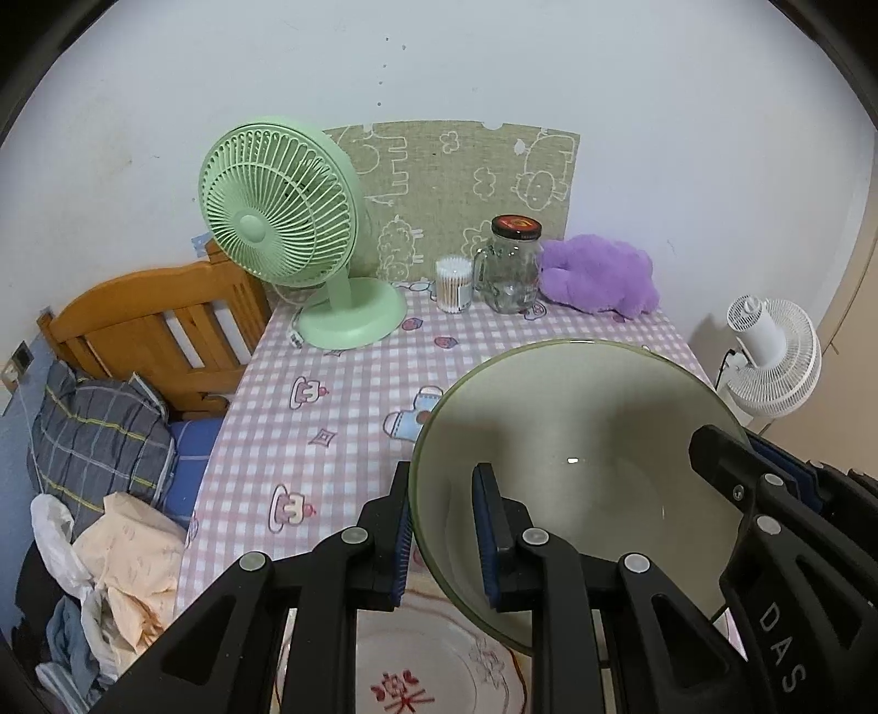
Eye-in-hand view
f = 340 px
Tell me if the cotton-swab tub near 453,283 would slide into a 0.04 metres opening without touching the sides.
nope
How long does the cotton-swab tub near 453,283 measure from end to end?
~8.9 centimetres
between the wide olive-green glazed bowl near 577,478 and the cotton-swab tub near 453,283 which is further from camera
the cotton-swab tub
